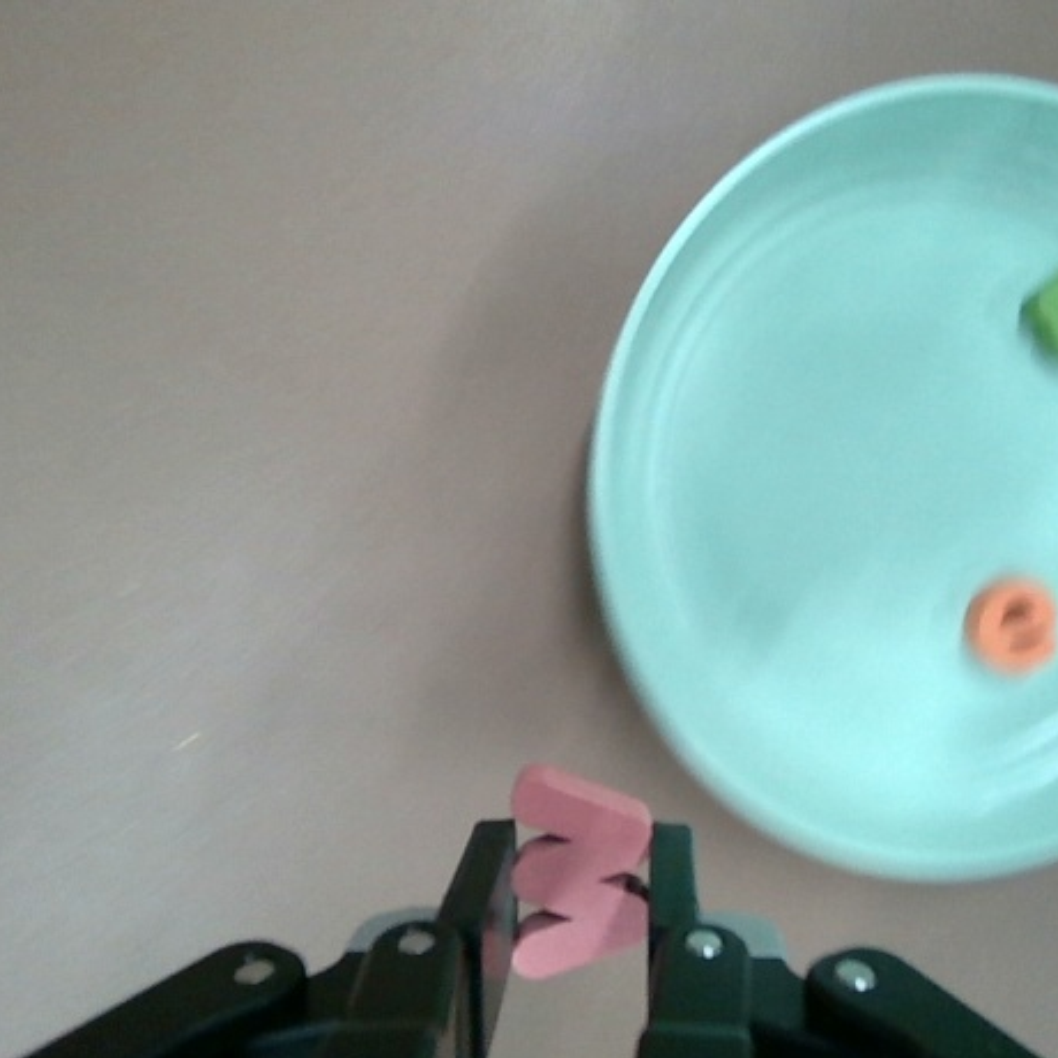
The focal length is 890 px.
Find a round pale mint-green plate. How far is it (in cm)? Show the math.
Pixel: (840, 442)
Edges: (954, 77), (954, 877)
Span in pixels = 877 − 77 = 800 px
Real span ≈ 20.2 cm
Depth = focal length × real span / span in pixels = 890 × 20.2 / 800 = 22.5 cm
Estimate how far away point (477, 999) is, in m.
0.125
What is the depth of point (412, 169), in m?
0.219
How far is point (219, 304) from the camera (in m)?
0.215
